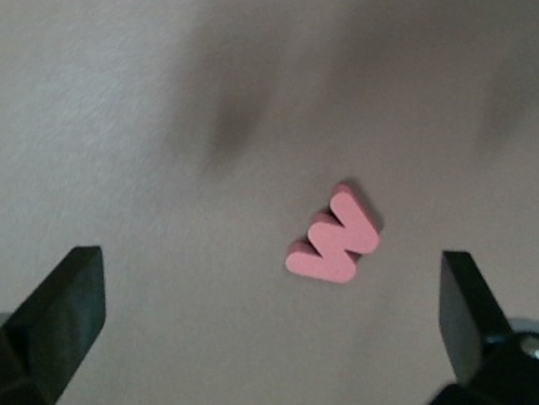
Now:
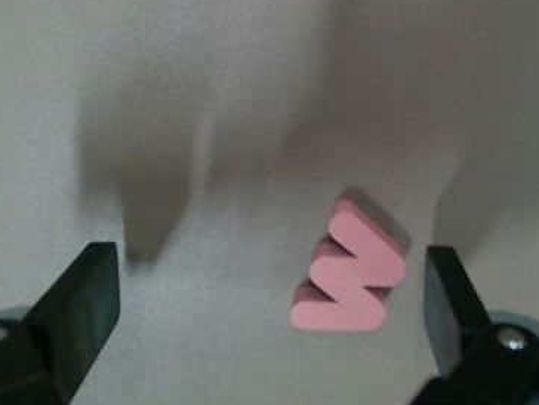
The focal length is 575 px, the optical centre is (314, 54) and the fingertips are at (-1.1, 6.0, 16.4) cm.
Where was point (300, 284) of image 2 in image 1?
[297, 239]
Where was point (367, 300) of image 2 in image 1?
[345, 260]
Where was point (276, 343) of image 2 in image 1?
[268, 278]
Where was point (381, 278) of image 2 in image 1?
[359, 245]
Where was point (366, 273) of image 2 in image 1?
[349, 240]
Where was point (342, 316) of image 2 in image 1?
[324, 268]
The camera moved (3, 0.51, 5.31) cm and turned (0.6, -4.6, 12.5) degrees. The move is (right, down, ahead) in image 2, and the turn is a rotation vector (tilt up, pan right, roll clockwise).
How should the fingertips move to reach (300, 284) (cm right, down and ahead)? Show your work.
In image 1: (297, 239)
Lens distortion: small
With the camera's turn undone = (297, 239) rotated by (-0.6, 4.6, -12.5) degrees = (384, 241)
Parallax in x = 384 - 300 = 84 px
Pixels from centre = 384 - 314 = 70 px
Depth = (focal length × move right - pixels from centre × move ahead) / parallax = (575 × 3 - 70 × 5.31) / 84 = (1725 - 371.7) / 84 = 1353.3 / 84 = 16.1 cm
Right of the camera = (x - centre x) × depth / focal length = (300 - 314) × 16.1 / 575 = -0.4 cm
Down from the camera = (y - centre y) × depth / focal length = (284 - 54) × 16.1 / 575 = 6.4 cm
From the fingertips = (right, down, depth) - fingertips = (-0.4, 6.4, 16.1) - (-1.1, 6.0, 16.4) = (0.7, 0.4, -0.3) cm
Between the fingers? yes
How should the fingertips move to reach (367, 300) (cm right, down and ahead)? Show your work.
In image 1: (345, 260)
Lens distortion: small
With the camera's turn undone = (345, 260) rotated by (-0.6, 4.6, -12.5) degrees = (437, 252)
Parallax in x = 437 - 367 = 70 px
Pixels from centre = 437 - 314 = 123 px
Depth = (focal length × move right - pixels from centre × move ahead) / parallax = (575 × 3 - 123 × 5.31) / 70 = (1725 - 653.13) / 70 = 1071.87 / 70 = 15.3 cm
Right of the camera = (x - centre x) × depth / focal length = (367 - 314) × 15.3 / 575 = 1.4 cm
Down from the camera = (y - centre y) × depth / focal length = (300 - 54) × 15.3 / 575 = 6.5 cm
From the fingertips = (right, down, depth) - fingertips = (1.4, 6.5, 15.3) - (-1.1, 6.0, 16.4) = (2.5, 0.5, -1.1) cm
Between the fingers? maybe
